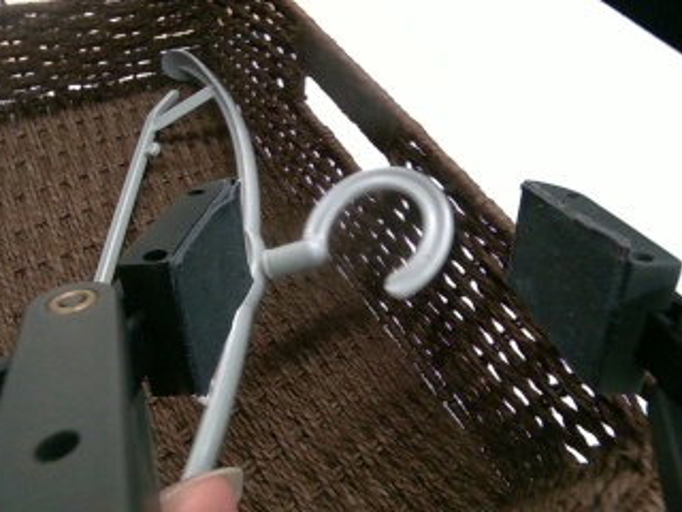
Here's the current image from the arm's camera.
Query: For the hook at 433,227 and the spot at pixel 286,321, whose distance to the camera is larger?
Result: The spot at pixel 286,321
Query: Please determine how far apart the hook at 433,227 and the spot at pixel 356,250 are.
Result: ~3.0 inches
Query: Is the spot at pixel 655,216 in front of the spot at pixel 297,451, as seen from the camera? Yes or no?
Result: No
Query: Let me check the distance from the spot at pixel 655,216 to the spot at pixel 297,451.
Result: ~13.2 inches
Query: Looking at this photo, what's the depth of the spot at pixel 288,225?
Result: ~11.5 inches
Query: Camera-wise, the spot at pixel 356,250 or the spot at pixel 416,184, which is closer?
Result: The spot at pixel 416,184
Query: How far away does the spot at pixel 282,97 sit from the point where this was shot?
Result: ~11.2 inches
